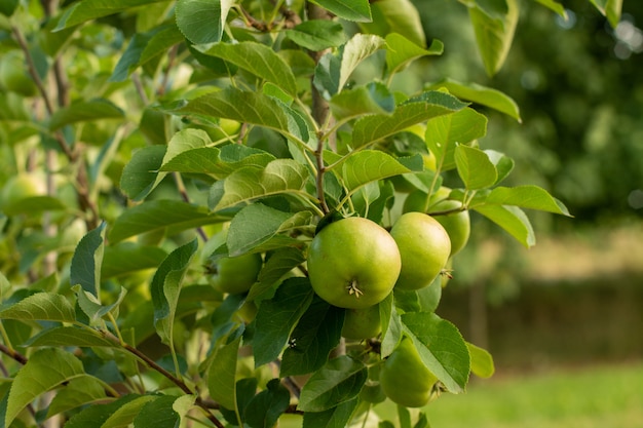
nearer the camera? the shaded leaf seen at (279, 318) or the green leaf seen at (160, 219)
shaded leaf
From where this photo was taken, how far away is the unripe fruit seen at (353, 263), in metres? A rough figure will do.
0.72
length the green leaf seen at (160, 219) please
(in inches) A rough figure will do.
4
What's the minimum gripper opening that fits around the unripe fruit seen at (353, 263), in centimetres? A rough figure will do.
6
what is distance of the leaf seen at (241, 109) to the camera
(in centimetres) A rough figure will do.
70
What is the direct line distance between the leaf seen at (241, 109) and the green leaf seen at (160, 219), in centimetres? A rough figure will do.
24
